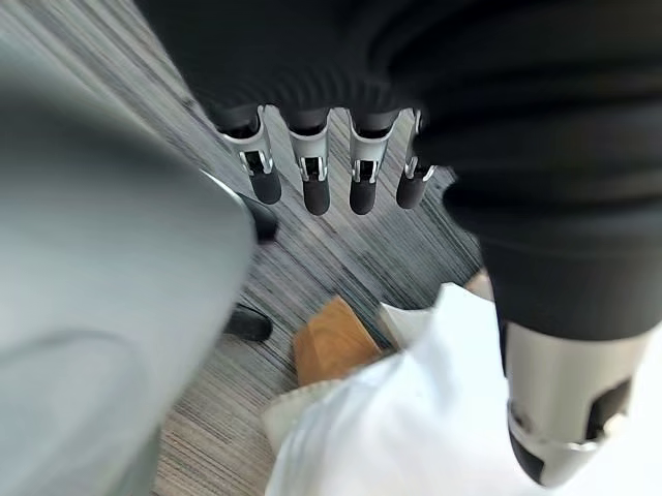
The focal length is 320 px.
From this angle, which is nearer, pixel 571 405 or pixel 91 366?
pixel 571 405

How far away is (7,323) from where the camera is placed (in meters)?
0.097

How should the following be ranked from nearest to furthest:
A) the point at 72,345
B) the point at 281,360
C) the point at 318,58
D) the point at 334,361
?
the point at 318,58, the point at 72,345, the point at 334,361, the point at 281,360

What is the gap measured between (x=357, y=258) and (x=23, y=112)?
0.565m

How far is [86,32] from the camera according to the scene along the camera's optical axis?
500 mm

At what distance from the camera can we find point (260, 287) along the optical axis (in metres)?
0.627

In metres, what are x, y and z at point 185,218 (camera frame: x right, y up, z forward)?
(-0.075, 0.024, 0.160)

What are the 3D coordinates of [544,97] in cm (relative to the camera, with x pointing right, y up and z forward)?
(2.8, 2.3, 4.5)

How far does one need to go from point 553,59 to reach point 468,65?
11 millimetres

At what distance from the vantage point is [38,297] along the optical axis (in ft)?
0.347

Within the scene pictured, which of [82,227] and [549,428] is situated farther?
[82,227]

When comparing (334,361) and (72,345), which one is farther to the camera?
(334,361)

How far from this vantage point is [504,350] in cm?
7.4

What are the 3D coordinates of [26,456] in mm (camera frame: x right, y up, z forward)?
(-96, -59, 98)

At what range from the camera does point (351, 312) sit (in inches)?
23.34

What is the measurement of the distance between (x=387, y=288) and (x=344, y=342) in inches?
8.24

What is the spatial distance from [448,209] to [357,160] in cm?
10.1

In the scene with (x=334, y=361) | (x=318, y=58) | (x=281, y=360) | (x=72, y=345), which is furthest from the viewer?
(x=281, y=360)

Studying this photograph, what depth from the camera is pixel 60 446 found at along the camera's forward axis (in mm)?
108

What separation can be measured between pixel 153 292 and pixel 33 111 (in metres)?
0.088

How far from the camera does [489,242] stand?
63 mm

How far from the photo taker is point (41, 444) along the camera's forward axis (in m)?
0.102

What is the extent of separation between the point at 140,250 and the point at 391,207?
57.3 cm
